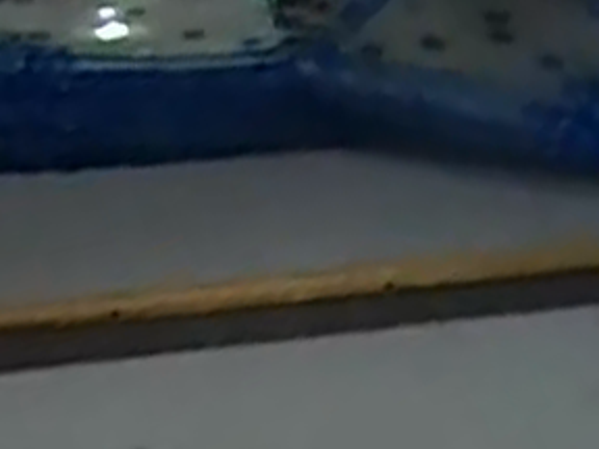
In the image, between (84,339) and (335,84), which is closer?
(84,339)

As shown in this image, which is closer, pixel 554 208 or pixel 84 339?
pixel 84 339

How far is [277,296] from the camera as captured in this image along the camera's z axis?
0.606 meters

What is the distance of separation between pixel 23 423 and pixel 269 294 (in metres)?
0.118

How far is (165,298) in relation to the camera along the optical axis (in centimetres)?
59.4

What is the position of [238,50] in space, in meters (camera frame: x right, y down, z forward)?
(-0.029, -0.081, 0.697)

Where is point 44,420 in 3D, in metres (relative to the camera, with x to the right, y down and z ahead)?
(-0.095, 0.073, 0.546)

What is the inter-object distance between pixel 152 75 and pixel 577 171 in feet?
0.642

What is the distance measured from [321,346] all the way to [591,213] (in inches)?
6.56

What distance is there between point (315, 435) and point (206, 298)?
2.97 inches

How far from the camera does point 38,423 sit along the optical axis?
546 mm

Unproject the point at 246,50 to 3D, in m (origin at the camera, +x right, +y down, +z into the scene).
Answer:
(-0.025, -0.081, 0.697)

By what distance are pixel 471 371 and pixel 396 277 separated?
0.217 ft

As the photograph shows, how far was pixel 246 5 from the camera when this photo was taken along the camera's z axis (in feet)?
2.428

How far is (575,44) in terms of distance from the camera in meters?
0.709

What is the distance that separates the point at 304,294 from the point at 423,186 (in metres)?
0.088

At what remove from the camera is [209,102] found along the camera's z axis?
69.5 centimetres

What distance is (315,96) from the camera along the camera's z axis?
681mm

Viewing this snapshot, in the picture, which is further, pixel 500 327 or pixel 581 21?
pixel 581 21

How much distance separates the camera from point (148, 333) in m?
0.594

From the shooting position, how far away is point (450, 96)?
25.94 inches
